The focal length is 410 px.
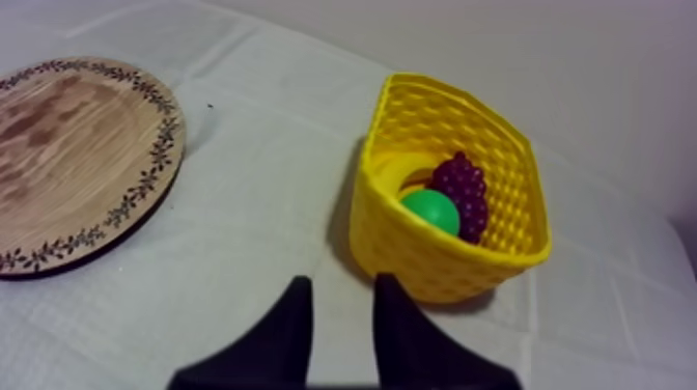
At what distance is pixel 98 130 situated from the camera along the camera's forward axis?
0.346 metres

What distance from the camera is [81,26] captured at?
447 millimetres

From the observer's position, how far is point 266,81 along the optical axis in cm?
49.0

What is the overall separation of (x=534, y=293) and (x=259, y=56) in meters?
0.463

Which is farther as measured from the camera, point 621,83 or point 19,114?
point 621,83

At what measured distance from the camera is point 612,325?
1.378 ft

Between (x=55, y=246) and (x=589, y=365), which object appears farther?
(x=589, y=365)

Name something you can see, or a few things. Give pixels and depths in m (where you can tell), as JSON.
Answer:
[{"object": "green toy pear", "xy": [433, 211]}, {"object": "yellow woven plastic basket", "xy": [456, 259], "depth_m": 0.281}]

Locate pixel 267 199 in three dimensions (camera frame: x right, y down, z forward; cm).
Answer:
(-8.7, 0.3, 37.2)

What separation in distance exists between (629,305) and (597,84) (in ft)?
1.182

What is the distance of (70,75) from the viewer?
0.376m

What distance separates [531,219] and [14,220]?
472 millimetres

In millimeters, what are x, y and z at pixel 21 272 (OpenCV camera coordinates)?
(-260, 58, 225)

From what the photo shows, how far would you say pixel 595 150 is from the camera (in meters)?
0.643

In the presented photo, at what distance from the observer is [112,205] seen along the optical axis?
296 millimetres

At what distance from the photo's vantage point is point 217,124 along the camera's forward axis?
413mm

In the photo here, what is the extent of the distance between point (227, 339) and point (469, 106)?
335mm

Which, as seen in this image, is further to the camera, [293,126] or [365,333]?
[293,126]
